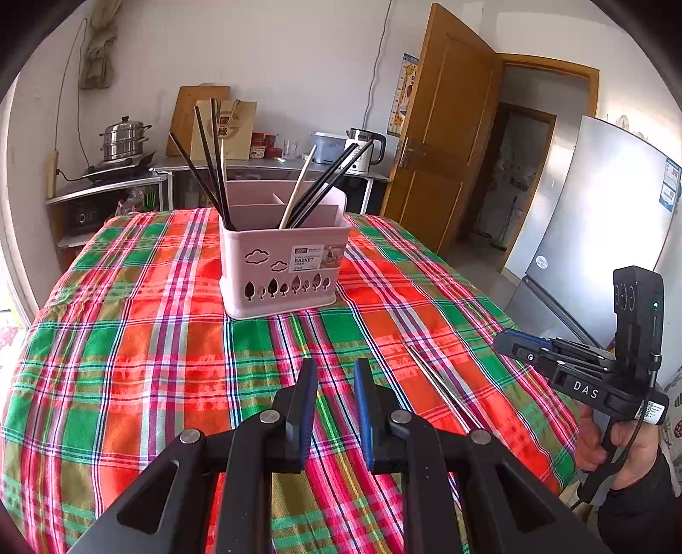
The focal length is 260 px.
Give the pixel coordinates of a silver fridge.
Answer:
[605, 222]

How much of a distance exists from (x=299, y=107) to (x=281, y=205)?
4.755ft

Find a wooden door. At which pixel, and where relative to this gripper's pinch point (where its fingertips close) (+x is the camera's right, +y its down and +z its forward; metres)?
[443, 141], offset (0.647, -0.995, 1.165)

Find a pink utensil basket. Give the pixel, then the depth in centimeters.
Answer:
(281, 264), 28.1 centimeters

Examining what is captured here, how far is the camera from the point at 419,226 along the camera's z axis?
165.3 cm

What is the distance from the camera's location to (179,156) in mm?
1108

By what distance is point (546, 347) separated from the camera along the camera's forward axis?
17.2 centimetres

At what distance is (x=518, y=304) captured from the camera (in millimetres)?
920

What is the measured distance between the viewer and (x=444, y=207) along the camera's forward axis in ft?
5.453

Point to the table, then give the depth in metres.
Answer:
[128,341], 0.216 metres

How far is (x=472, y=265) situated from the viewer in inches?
101.55

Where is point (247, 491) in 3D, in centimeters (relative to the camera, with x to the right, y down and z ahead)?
(-2.1, 4.6, 4.7)

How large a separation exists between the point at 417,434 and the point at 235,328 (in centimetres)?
24.7

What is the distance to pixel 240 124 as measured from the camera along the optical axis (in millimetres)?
1019

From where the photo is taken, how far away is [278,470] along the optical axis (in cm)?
6.4

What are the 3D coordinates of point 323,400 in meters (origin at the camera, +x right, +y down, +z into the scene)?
(-0.013, 0.094, 0.230)

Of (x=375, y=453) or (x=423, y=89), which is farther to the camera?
(x=423, y=89)

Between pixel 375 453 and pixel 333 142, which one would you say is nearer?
pixel 375 453

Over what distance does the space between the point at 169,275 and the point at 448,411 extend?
40.0cm

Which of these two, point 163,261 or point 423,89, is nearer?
point 163,261

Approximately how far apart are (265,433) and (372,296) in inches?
12.50
